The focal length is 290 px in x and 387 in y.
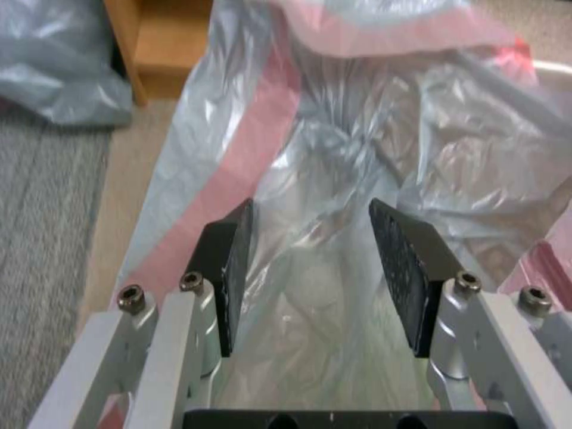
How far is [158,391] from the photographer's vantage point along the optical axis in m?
0.058

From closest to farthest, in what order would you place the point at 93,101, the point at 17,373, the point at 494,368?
1. the point at 494,368
2. the point at 17,373
3. the point at 93,101

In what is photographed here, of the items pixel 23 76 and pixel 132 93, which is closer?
pixel 23 76

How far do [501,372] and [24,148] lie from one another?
0.586m

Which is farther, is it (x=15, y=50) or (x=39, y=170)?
(x=39, y=170)

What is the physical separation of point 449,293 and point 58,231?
48.3 cm

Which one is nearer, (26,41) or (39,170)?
(26,41)

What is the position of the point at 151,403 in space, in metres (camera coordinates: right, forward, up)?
(-0.027, 0.057, -0.028)

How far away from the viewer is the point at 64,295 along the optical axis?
14.67 inches

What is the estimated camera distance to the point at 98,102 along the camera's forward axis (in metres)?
0.414

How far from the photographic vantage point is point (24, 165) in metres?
0.422

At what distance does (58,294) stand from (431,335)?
44.6cm

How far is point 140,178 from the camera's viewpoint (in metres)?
0.441

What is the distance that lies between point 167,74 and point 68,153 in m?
0.177

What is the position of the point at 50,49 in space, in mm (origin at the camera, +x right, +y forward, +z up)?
(-307, 370, 161)

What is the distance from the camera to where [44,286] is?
1.221 feet

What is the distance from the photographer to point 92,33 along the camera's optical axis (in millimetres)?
398

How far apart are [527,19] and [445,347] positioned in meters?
0.965

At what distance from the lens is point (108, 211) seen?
41.8 centimetres

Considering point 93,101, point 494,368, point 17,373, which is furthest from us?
point 93,101

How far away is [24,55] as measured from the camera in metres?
0.362

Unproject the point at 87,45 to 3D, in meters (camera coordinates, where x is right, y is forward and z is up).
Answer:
(-0.278, 0.397, 0.176)

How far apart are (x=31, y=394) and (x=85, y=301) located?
8.9 centimetres
